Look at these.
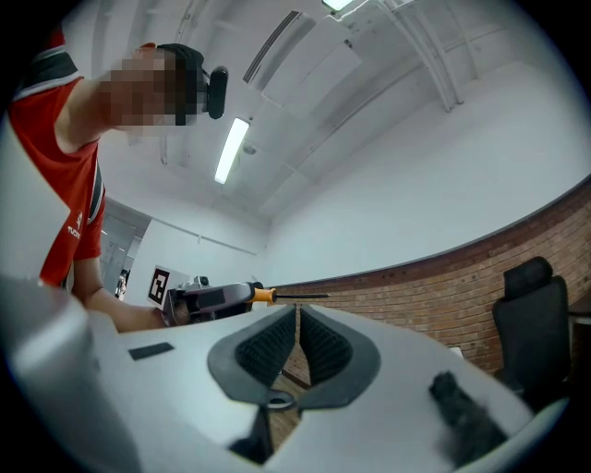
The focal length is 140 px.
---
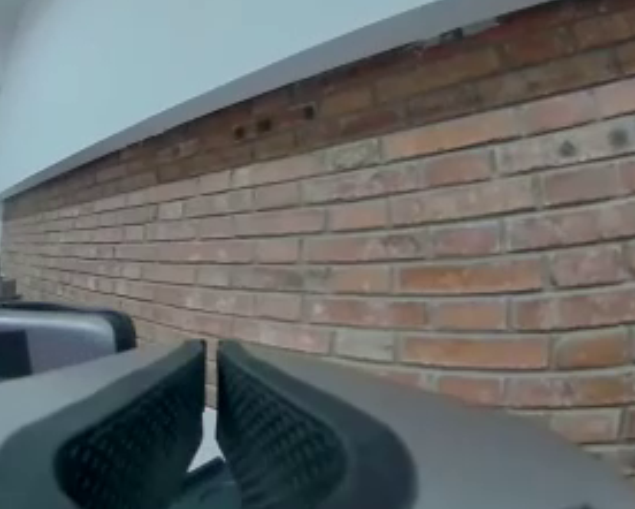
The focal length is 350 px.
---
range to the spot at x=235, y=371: 0.10 m
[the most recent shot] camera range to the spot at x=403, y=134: 0.63 m
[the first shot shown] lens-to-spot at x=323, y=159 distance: 2.07 m
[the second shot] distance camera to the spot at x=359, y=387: 0.09 m
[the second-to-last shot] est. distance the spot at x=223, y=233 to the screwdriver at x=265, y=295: 3.04 m
